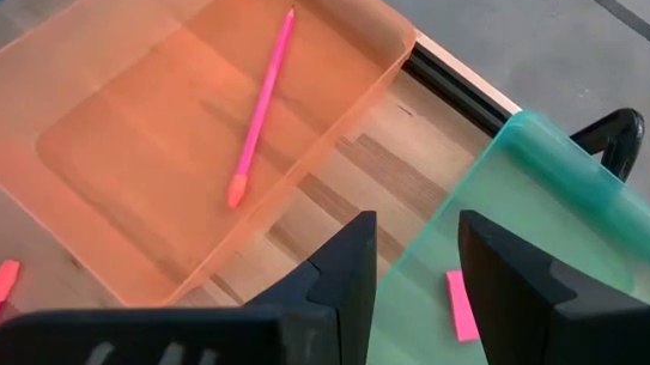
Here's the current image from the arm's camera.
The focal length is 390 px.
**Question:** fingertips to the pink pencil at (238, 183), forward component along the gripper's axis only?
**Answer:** To be level with the pink pencil at (238, 183), the gripper must still advance 17.6cm.

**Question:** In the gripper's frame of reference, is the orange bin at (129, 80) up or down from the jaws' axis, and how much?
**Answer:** Aligning the fingers with the orange bin at (129, 80), as seen in the wrist camera, takes a vertical move of 0.6cm up.

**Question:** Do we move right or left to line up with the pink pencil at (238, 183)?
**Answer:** For alignment with the pink pencil at (238, 183), the direction of travel is left.

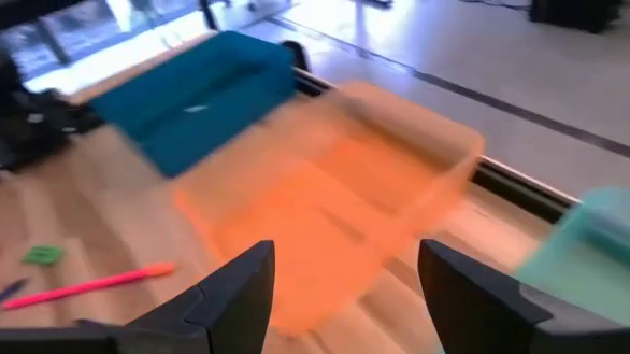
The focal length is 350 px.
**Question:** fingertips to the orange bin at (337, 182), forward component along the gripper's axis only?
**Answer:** To be level with the orange bin at (337, 182), the gripper must still advance 28.9cm.

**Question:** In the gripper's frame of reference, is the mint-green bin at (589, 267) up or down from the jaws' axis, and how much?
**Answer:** Aligning the fingers with the mint-green bin at (589, 267), as seen in the wrist camera, takes a vertical move of 10.3cm down.

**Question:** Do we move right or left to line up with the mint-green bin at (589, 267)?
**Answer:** For alignment with the mint-green bin at (589, 267), the direction of travel is right.

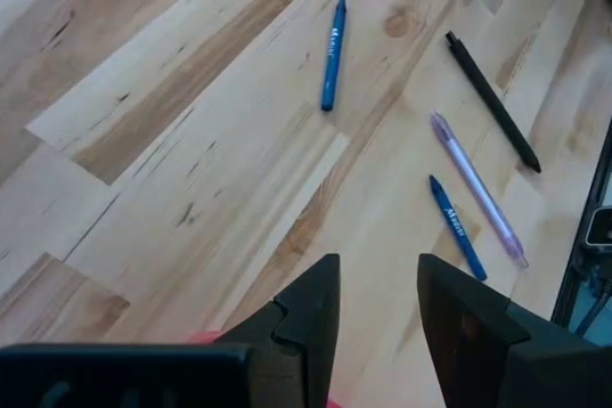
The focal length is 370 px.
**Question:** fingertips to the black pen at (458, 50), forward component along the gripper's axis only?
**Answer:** To be level with the black pen at (458, 50), the gripper must still advance 23.7cm.

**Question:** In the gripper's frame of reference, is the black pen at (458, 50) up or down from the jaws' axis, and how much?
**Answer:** Aligning the fingers with the black pen at (458, 50), as seen in the wrist camera, takes a vertical move of 7.5cm up.

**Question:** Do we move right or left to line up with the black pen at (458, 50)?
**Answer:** For alignment with the black pen at (458, 50), the direction of travel is right.

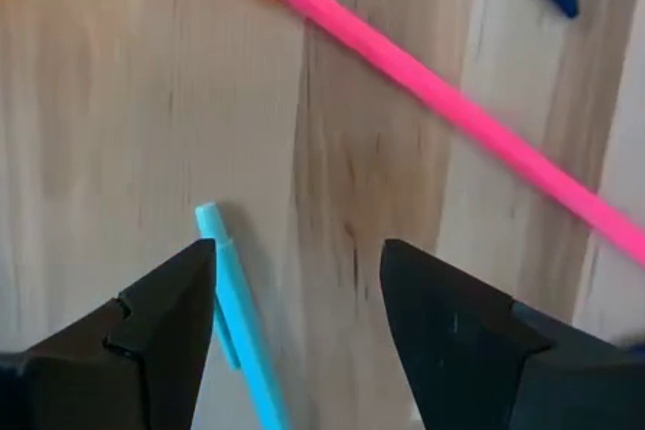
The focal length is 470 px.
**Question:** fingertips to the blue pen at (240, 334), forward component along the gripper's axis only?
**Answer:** To be level with the blue pen at (240, 334), the gripper must still advance 1.5cm.

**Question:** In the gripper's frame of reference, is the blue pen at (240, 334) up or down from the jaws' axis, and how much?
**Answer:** Aligning the fingers with the blue pen at (240, 334), as seen in the wrist camera, takes a vertical move of 3.2cm down.

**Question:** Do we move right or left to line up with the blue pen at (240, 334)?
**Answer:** For alignment with the blue pen at (240, 334), the direction of travel is left.

